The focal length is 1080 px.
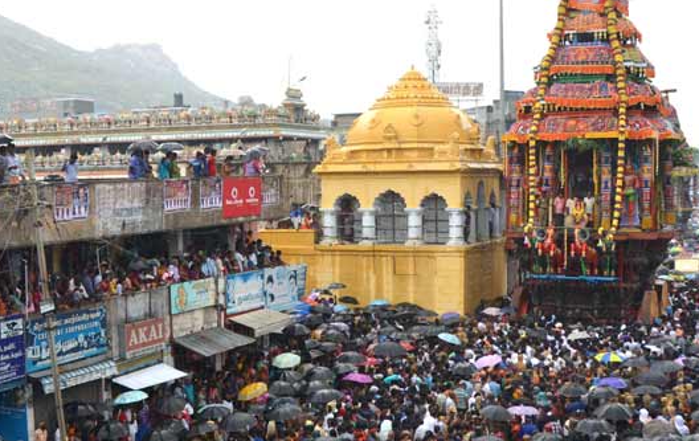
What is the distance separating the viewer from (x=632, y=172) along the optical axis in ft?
107

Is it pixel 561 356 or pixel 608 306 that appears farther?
pixel 608 306

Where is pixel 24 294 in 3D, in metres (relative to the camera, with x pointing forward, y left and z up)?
(19.27, 5.82, -1.33)

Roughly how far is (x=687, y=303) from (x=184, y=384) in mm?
17706

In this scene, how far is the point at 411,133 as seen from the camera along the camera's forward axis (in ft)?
114

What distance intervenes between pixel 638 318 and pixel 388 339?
11.9 meters

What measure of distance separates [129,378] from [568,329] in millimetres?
13912

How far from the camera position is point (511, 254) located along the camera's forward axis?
3603 cm

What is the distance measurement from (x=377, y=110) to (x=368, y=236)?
172 inches

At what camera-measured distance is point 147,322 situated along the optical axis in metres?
21.6

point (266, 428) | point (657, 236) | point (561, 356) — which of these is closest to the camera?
point (266, 428)

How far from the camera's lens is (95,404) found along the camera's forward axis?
19.5 metres

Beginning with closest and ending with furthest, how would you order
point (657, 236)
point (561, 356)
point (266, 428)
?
1. point (266, 428)
2. point (561, 356)
3. point (657, 236)

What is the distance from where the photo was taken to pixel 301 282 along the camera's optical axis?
2837cm

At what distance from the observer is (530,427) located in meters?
18.4

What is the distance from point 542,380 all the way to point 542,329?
6.24 meters

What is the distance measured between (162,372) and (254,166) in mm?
8500

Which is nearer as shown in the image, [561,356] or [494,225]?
[561,356]

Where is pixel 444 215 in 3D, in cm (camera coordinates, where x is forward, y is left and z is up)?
(3371, -292, 16)

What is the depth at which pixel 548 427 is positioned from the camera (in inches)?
733

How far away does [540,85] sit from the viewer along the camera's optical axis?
1322 inches

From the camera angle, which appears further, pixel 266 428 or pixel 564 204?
pixel 564 204

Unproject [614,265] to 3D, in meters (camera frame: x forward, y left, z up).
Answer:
(32.76, -7.97, -1.36)
